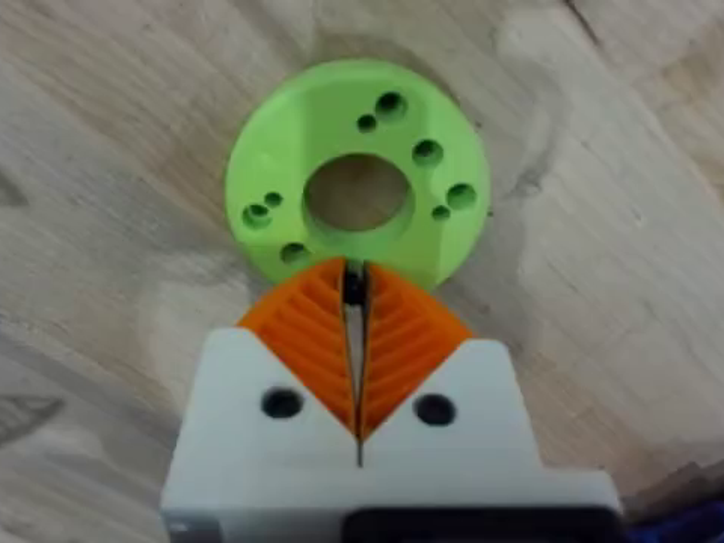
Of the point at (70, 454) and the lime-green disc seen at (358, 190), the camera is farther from the point at (70, 454).
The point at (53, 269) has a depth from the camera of 212 mm.
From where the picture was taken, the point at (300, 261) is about 208 mm away.
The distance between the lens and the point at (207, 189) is 198 mm.
